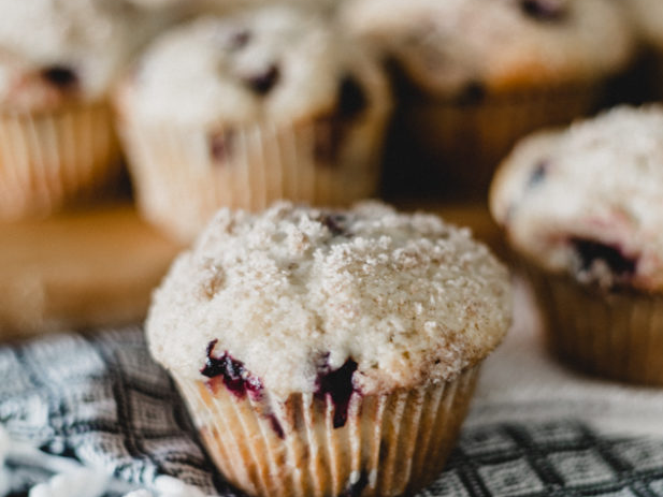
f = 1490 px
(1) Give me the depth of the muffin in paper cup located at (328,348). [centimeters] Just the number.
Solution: 30.3
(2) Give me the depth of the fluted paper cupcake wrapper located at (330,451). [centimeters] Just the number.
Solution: 31.3
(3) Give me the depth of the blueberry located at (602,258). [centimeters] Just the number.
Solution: 36.3
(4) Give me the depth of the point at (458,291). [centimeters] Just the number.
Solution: 31.7
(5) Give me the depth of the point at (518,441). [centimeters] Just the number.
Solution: 34.9
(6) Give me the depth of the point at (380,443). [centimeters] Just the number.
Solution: 31.5
